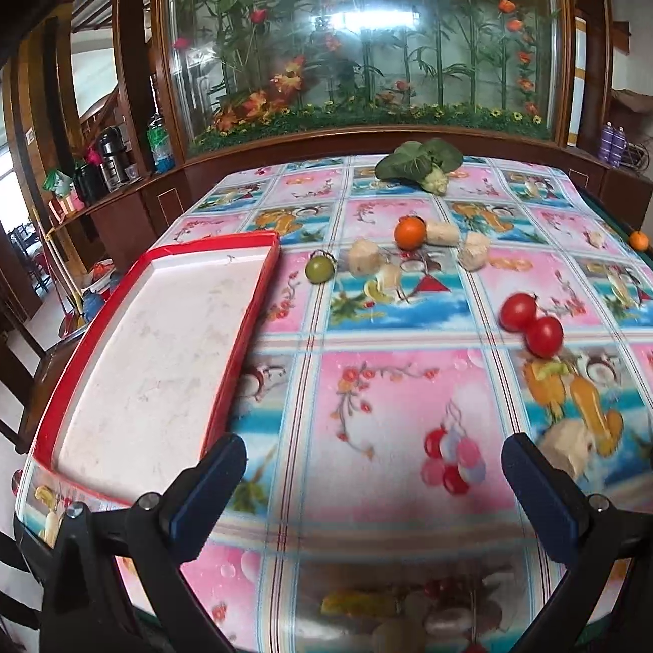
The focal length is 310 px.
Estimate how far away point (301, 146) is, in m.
1.06
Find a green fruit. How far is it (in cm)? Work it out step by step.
Location: (320, 268)
Edge pixels: (304, 270), (335, 267)
Apparent size = sqrt((335 - 304)^2 + (270 - 267)^2) = 31 px
Real size: about 2.9 cm
Depth = focal length * real size / apparent size = 310 * 2.9 / 31 = 29.0 cm
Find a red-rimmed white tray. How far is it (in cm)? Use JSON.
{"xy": [138, 404], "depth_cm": 19.5}
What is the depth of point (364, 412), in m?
0.19
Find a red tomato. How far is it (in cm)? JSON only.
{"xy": [546, 334], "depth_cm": 20.2}
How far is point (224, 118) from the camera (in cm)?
97.2
